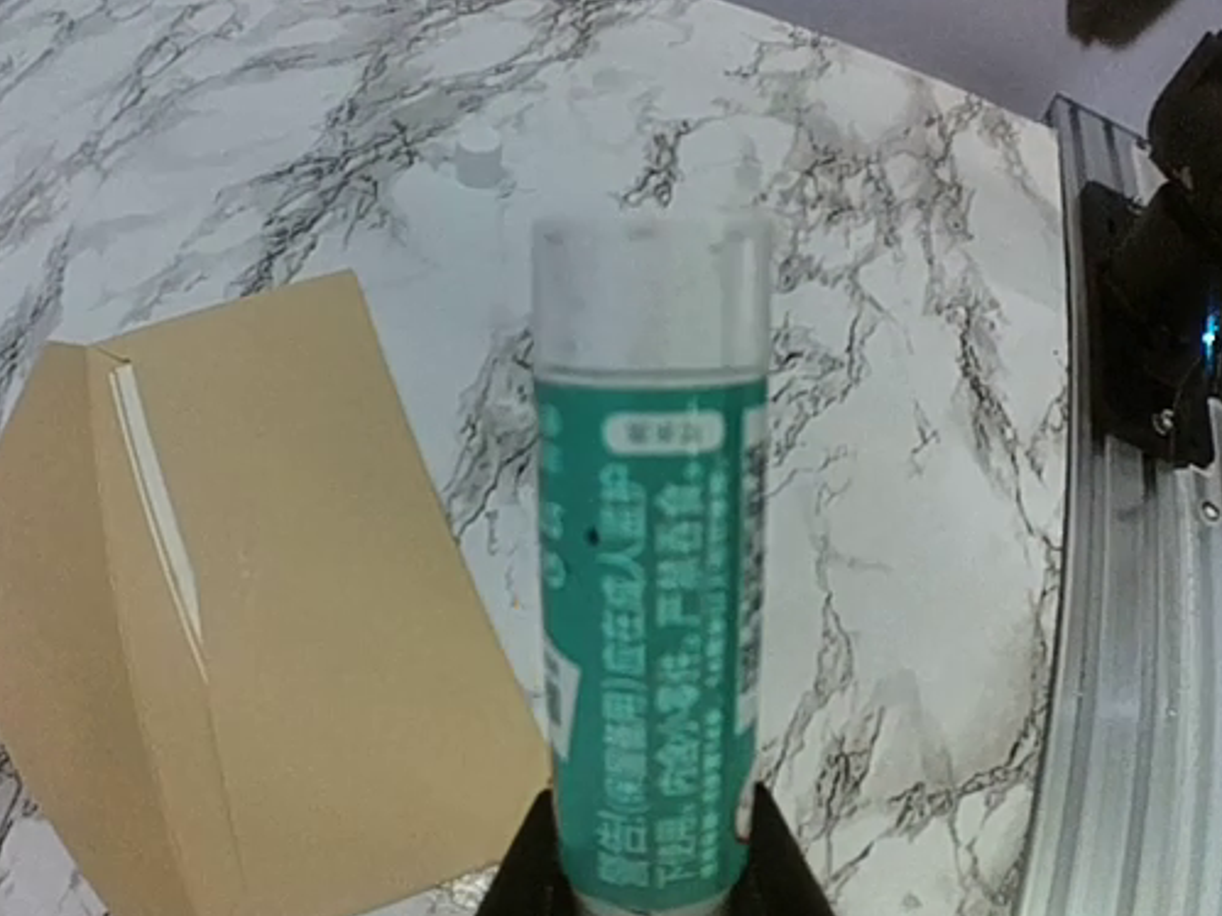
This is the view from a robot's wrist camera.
* **the white cap long side:** 17 mm
* **estimated width of the white cap:** 11 mm
